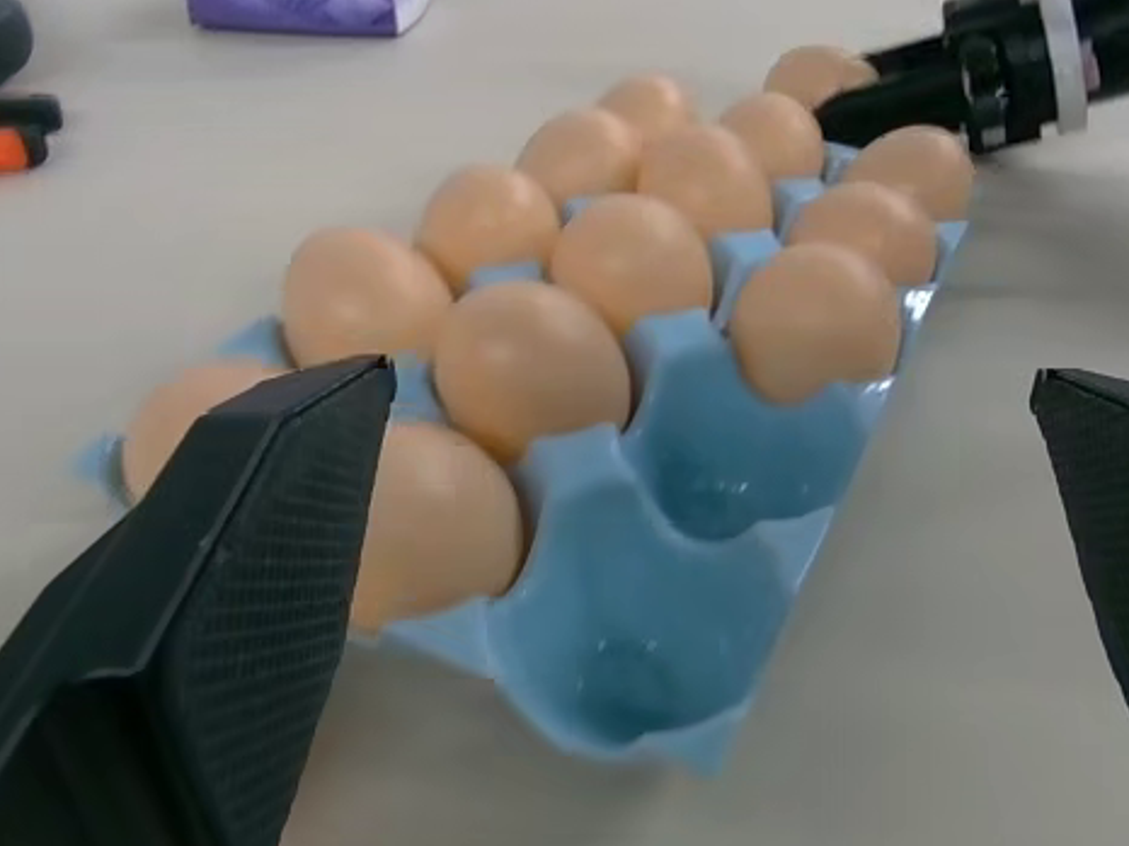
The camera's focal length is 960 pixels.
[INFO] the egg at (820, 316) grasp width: 4.1 centimetres.
